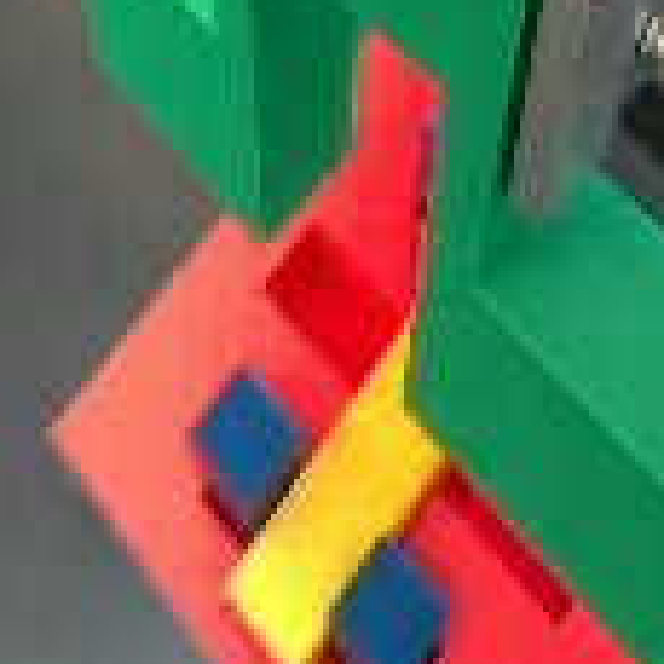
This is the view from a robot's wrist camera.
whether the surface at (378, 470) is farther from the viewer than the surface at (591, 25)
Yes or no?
yes
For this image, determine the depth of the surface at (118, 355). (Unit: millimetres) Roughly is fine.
around 400 mm
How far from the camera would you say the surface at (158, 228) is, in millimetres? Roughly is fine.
around 475 mm
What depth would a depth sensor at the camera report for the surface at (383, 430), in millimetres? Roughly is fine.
around 358 mm
